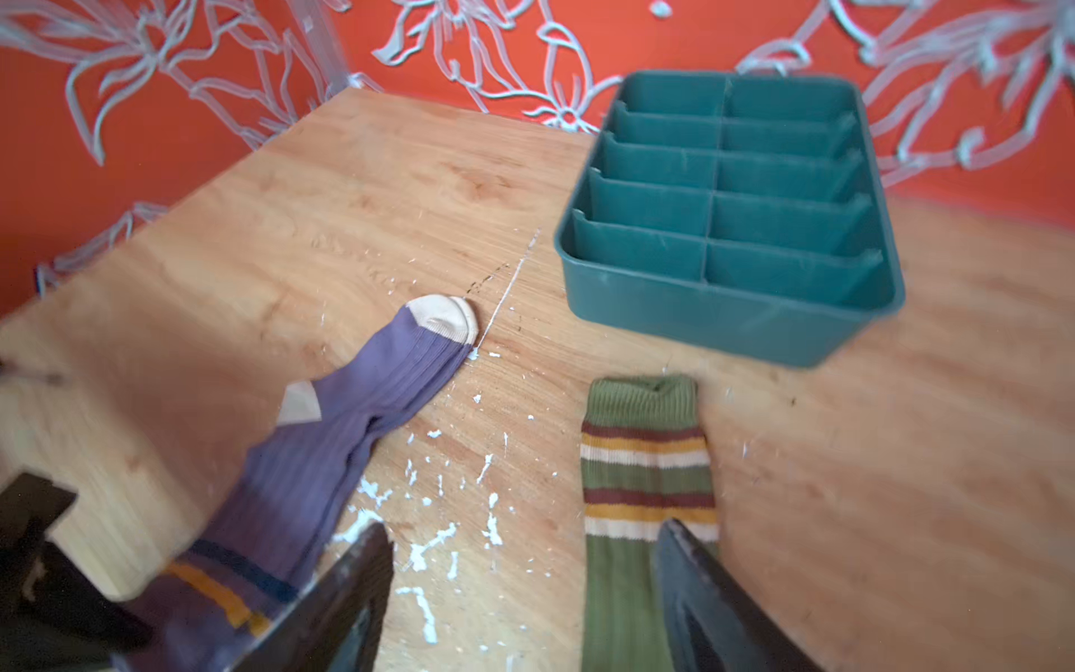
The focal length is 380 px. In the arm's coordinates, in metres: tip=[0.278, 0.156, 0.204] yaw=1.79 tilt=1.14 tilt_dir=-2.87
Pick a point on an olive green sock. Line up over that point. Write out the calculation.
Olive green sock: at (640, 465)
Going straight down, the gripper lands at: (553, 603)
Offset right in the image ≈ 0.067 m
Offset up in the image ≈ 0.073 m
Image right, in the arm's axes = (cos(yaw), sin(yaw)) = (cos(1.79), sin(1.79)) = (-0.217, 0.976)
Image up, in the arm's axes = (-sin(yaw), cos(yaw)) = (-0.976, -0.217)
Move = offset right * image right + offset up * image up = 0.067 * (-0.217, 0.976) + 0.073 * (-0.976, -0.217) = (-0.086, 0.050) m
Target = tip + move = (0.278, 0.156) + (-0.086, 0.050) = (0.192, 0.206) m
Distance to move = sqrt((-0.086)^2 + 0.050^2) = 0.099 m
Already lined up (within 0.02 m)? 0.099 >= 0.02, so no
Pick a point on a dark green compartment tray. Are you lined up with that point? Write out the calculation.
Dark green compartment tray: at (697, 314)
Going straight down, the gripper lands at: (553, 603)
Offset right in the image ≈ 0.124 m
Offset up in the image ≈ 0.168 m
Image right, in the arm's axes = (cos(yaw), sin(yaw)) = (cos(1.79), sin(1.79)) = (-0.217, 0.976)
Image up, in the arm's axes = (-sin(yaw), cos(yaw)) = (-0.976, -0.217)
Move = offset right * image right + offset up * image up = 0.124 * (-0.217, 0.976) + 0.168 * (-0.976, -0.217) = (-0.191, 0.085) m
Target = tip + move = (0.278, 0.156) + (-0.191, 0.085) = (0.087, 0.241) m
Distance to move = sqrt((-0.191)^2 + 0.085^2) = 0.209 m
Lined up (within 0.02 m)? 0.209 >= 0.02, so no
